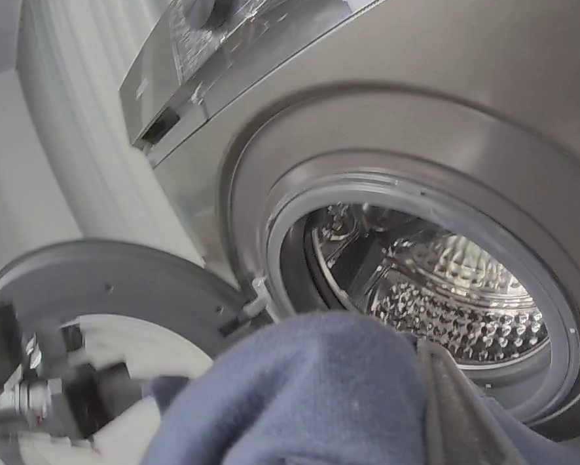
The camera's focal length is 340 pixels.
Q: What's the camera depth reading for the surface at (x=354, y=228) (centimeters)?
A: 66.0 cm
Q: Given 31 cm, is the surface at (x=215, y=44) nearer the camera than that? Reply YES or NO.
A: YES
Q: Which of these two is further from the camera: the surface at (x=185, y=212), the surface at (x=277, y=233)?
A: the surface at (x=185, y=212)
Q: what depth is the surface at (x=515, y=97) at
Use centimeters.
A: 13.4 cm
Q: How far away does the surface at (x=302, y=68) sit from the point where this was shot (centimeters)?
A: 21.3 cm
Q: Camera distance of the surface at (x=447, y=105) (centimeters)?
A: 16.5 cm
